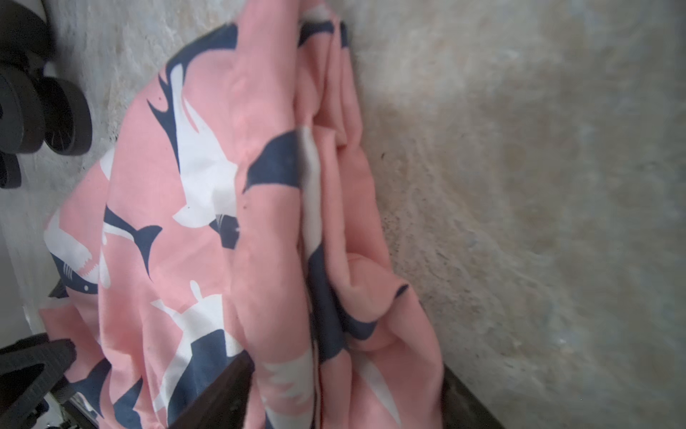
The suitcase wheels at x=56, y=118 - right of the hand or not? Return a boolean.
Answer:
false
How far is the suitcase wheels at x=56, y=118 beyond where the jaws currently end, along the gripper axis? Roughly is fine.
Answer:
14 cm
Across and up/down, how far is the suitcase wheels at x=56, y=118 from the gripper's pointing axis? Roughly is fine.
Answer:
left: 21 cm, up: 8 cm
